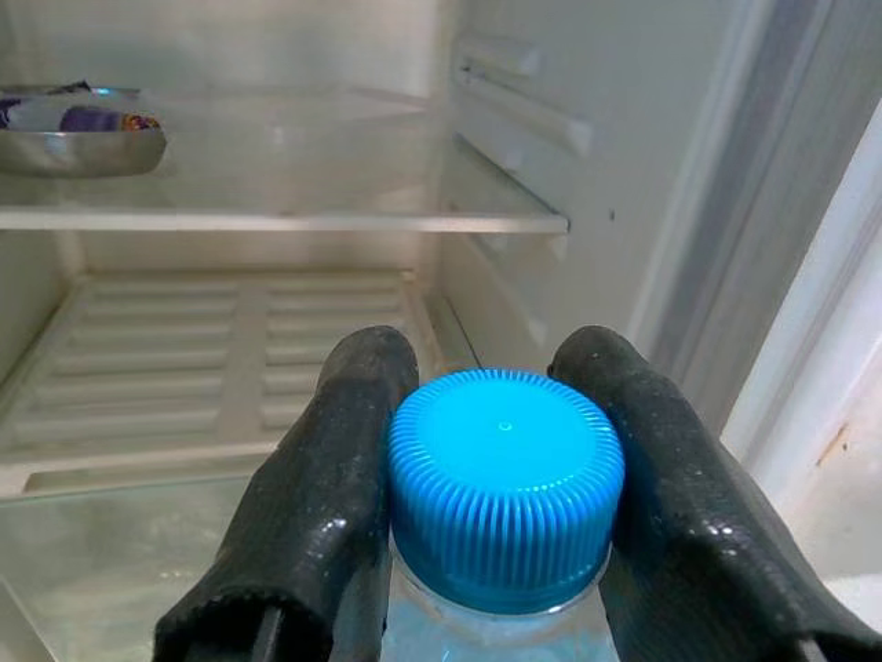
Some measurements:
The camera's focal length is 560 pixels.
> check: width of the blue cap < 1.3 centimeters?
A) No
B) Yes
A
